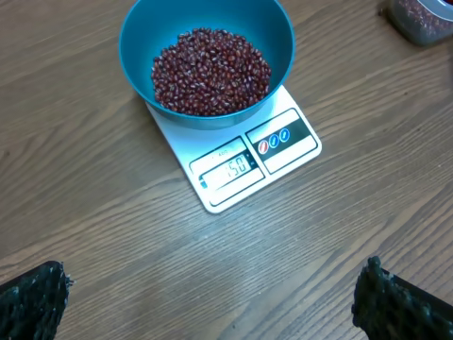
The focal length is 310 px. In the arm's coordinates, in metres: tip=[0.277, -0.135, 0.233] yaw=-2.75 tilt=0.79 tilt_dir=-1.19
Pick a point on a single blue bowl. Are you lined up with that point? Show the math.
Single blue bowl: pixel (135, 47)
Going straight down, the gripper lands at: (213, 277)
Error right in the image ≈ -0.082 m
Error up in the image ≈ 0.222 m
Image right, in the arm's axes = (cos(yaw), sin(yaw)) = (cos(-2.75), sin(-2.75)) = (-0.924, -0.382)
Image up, in the arm's axes = (-sin(yaw), cos(yaw)) = (0.382, -0.924)
Move = error right * image right + error up * image up = -0.082 * (-0.924, -0.382) + 0.222 * (0.382, -0.924) = (0.161, -0.174) m
Goal = tip + move = (0.277, -0.135) + (0.161, -0.174) = (0.438, -0.309) m
Distance to move = sqrt(0.161^2 + (-0.174)^2) = 0.237 m
Lined up (within 0.02 m)? 0.237 >= 0.02, so no
